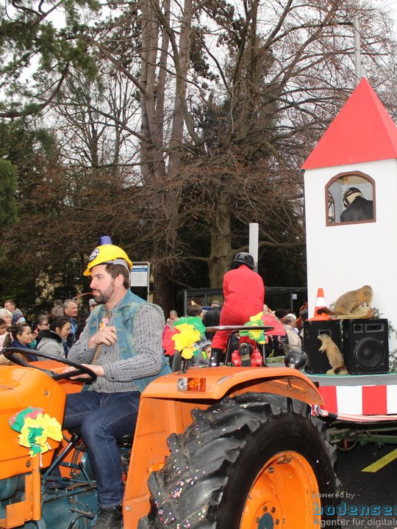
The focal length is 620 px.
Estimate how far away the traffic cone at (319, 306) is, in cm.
700.4
